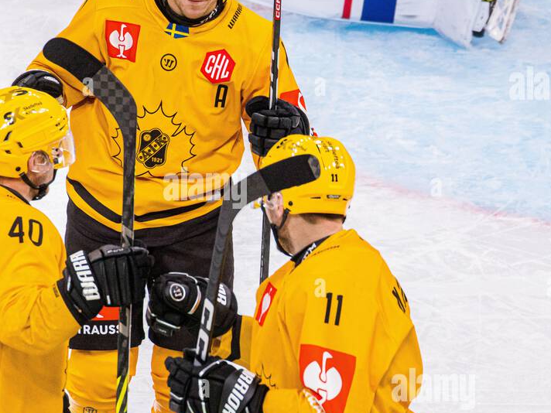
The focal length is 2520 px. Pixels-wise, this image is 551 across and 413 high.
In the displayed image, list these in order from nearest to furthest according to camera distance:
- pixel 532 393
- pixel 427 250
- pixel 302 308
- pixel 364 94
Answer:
pixel 302 308
pixel 532 393
pixel 427 250
pixel 364 94

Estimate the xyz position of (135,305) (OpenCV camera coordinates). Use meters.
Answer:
(-0.35, 0.25, 6.25)

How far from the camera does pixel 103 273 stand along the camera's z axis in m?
4.99

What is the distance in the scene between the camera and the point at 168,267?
6.63 metres

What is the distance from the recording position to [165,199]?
21.3ft

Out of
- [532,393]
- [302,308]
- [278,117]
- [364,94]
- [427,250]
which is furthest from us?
[364,94]

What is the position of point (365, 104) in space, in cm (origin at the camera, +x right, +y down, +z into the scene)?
(40, -45, 1121)

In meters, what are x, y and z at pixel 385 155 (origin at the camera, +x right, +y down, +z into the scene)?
(0.45, -0.21, 10.45)

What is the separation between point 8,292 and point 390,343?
29.6 inches

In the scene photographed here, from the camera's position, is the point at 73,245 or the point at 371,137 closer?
the point at 73,245

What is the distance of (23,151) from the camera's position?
17.1ft

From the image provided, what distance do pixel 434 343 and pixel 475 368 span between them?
277mm

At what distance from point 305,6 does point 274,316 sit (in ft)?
25.2

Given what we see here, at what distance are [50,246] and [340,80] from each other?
6510 mm

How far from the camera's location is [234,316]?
5514 millimetres

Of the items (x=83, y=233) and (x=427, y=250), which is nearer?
(x=83, y=233)

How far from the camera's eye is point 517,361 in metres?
8.02

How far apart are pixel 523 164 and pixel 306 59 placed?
1803mm

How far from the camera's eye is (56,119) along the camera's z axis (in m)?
5.33

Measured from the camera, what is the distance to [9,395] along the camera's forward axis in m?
5.14

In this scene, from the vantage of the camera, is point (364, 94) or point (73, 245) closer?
point (73, 245)

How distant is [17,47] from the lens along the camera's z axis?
11844 mm

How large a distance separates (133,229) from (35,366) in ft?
1.66
